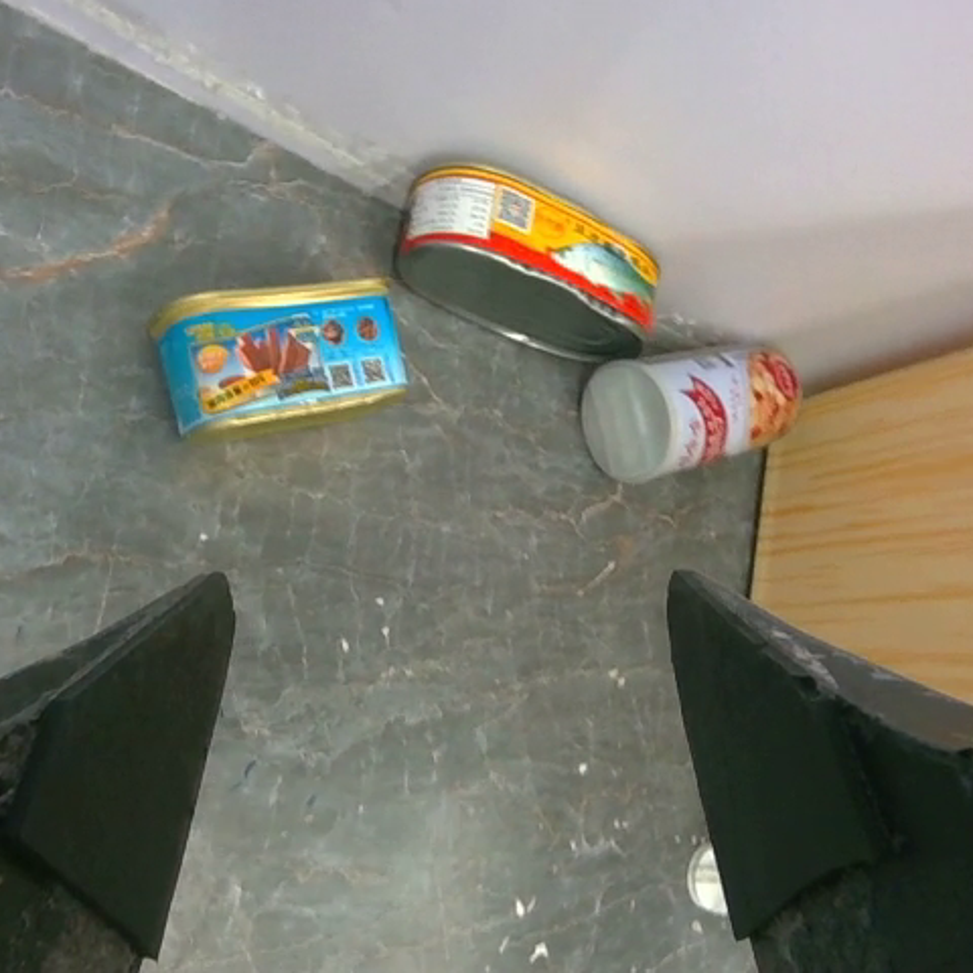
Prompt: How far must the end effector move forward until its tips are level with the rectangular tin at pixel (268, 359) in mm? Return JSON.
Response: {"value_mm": 153}

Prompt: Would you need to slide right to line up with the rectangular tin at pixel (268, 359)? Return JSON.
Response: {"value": false}

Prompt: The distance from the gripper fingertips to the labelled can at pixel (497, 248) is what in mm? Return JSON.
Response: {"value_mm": 247}

